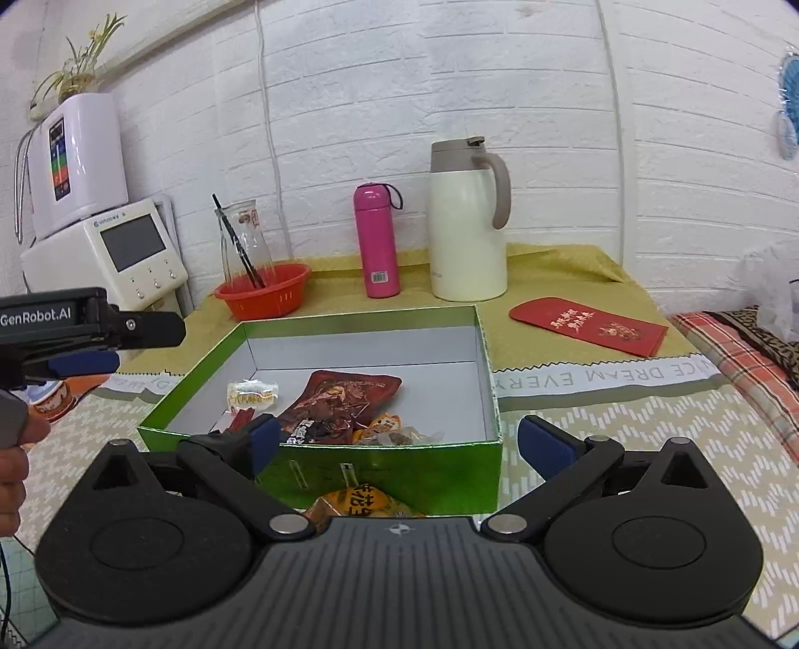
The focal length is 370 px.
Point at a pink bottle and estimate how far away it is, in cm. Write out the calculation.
Location: (373, 203)
Edges: (378, 183), (378, 297)
Apparent size = 297 - 183 = 114 px
Physical size ≈ 19.8 cm
Depth = focal length × physical size / apparent size = 370 × 19.8 / 114 = 64.3 cm
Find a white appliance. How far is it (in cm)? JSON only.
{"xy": [123, 251], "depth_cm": 58.9}
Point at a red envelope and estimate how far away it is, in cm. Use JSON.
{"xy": [556, 314], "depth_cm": 49.3}
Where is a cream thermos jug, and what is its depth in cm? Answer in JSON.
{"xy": [470, 181], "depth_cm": 52.5}
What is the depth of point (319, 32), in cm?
53.4
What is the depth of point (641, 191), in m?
0.570
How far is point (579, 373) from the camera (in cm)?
35.4
